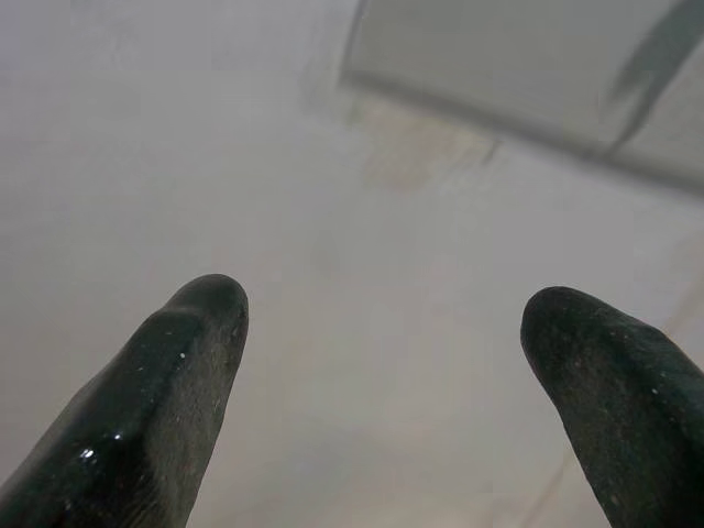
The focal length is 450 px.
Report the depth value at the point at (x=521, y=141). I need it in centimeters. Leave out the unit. 24.5
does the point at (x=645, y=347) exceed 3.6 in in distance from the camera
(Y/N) N.
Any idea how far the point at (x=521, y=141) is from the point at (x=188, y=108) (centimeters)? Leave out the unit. 18.0
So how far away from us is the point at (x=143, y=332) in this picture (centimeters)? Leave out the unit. 7.0
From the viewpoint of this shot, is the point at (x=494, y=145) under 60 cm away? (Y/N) Y.
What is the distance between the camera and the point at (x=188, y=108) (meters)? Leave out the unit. 0.234
